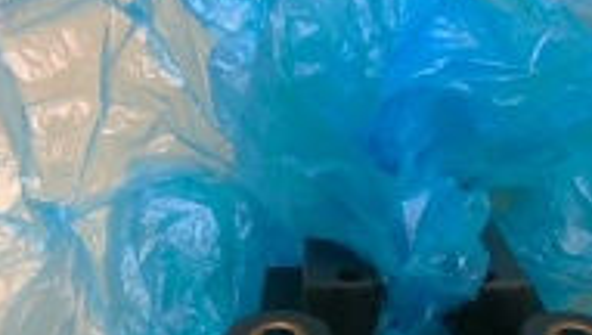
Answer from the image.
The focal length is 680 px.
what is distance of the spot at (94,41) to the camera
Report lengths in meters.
0.153
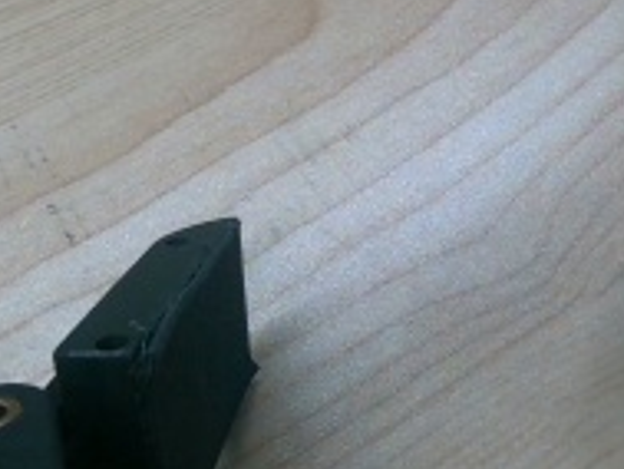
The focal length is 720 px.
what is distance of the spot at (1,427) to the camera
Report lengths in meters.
0.069
